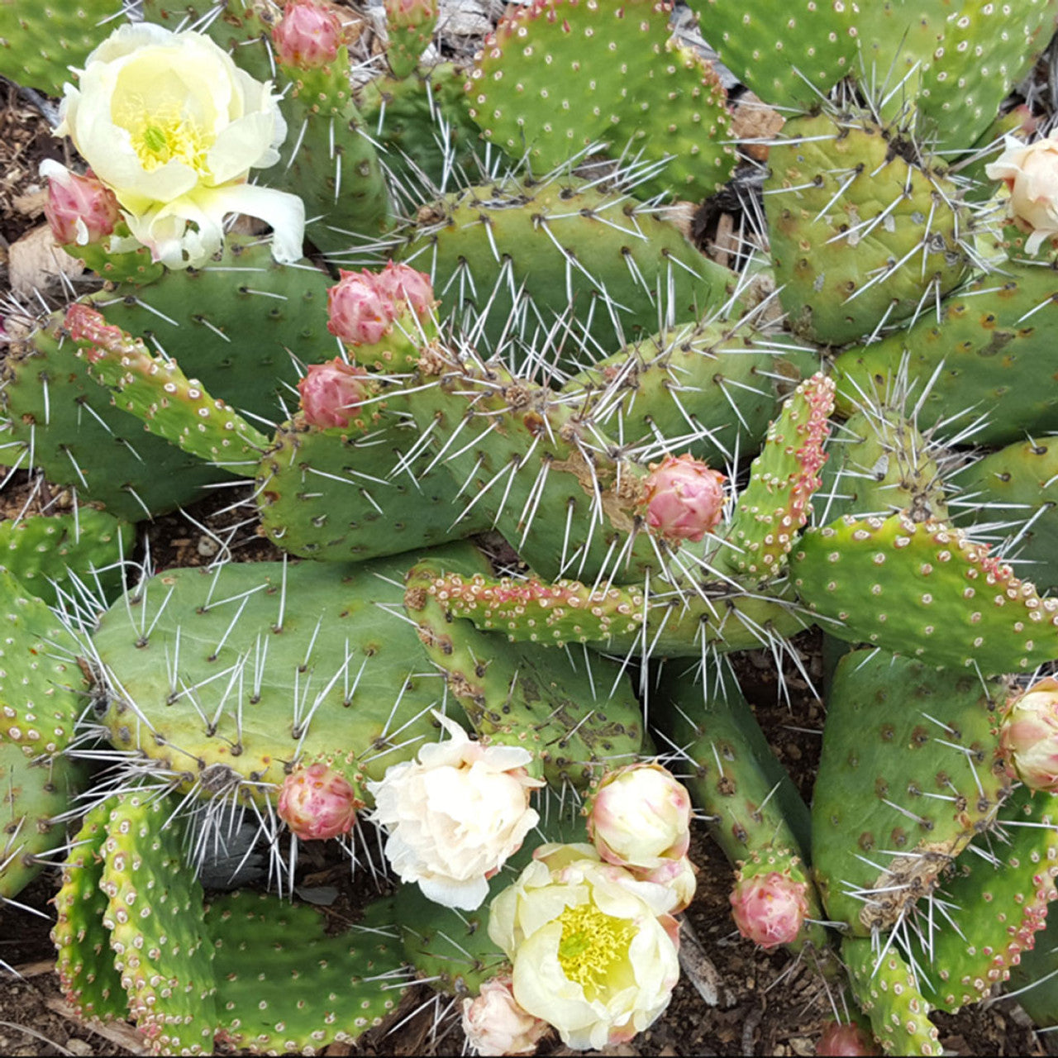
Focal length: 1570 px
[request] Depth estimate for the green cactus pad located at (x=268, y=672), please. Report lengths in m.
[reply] 0.621
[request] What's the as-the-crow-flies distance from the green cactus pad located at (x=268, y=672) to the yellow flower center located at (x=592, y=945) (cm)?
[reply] 17.4
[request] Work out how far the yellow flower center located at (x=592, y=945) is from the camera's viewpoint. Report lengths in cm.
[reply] 53.4
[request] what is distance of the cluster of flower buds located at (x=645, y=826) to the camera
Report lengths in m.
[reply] 0.529
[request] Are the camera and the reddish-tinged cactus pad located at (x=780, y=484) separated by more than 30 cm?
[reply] Yes
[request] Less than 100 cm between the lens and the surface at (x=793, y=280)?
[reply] Yes
